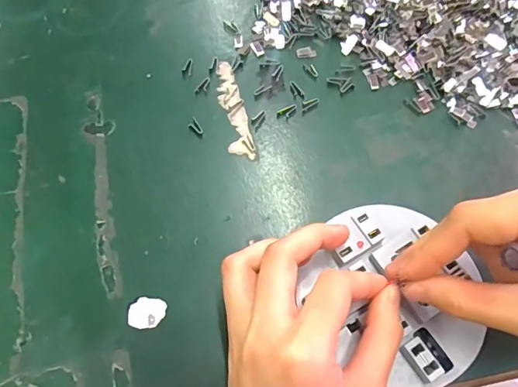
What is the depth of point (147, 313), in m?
0.26
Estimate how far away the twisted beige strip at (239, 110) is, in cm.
31.3
